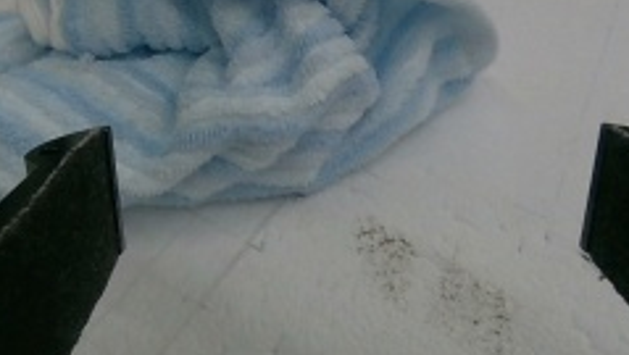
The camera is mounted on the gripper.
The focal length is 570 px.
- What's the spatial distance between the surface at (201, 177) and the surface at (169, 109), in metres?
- about 0.024 metres
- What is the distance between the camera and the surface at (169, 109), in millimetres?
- about 171 millimetres
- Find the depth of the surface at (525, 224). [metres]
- about 0.182 metres
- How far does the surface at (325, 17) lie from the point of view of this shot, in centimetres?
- about 16.2 centimetres
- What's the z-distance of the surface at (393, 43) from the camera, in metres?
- about 0.189 metres
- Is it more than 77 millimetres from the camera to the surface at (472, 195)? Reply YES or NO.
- YES
